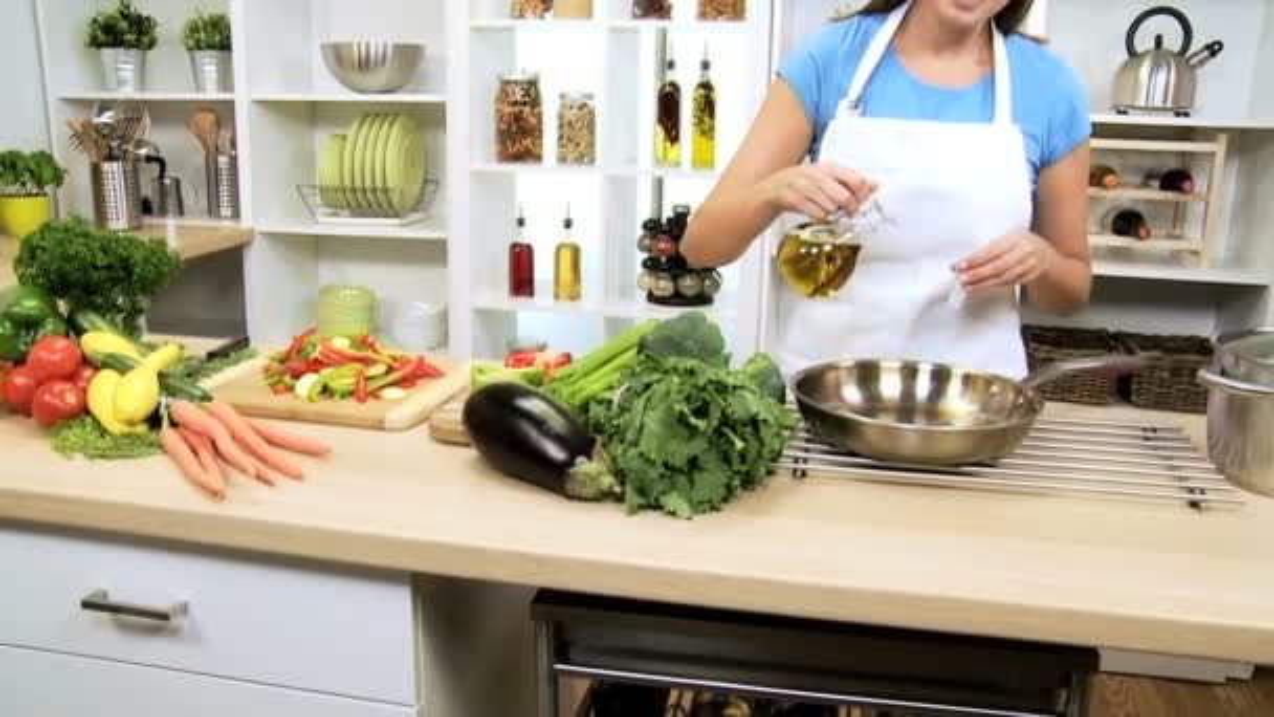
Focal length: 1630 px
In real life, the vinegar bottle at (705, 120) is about 0.27 m long.
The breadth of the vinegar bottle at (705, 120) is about 0.05 m.
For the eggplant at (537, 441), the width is 0.10 m.
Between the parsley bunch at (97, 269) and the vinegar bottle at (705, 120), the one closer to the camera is the parsley bunch.
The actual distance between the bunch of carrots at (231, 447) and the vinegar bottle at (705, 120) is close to 1.97 m.
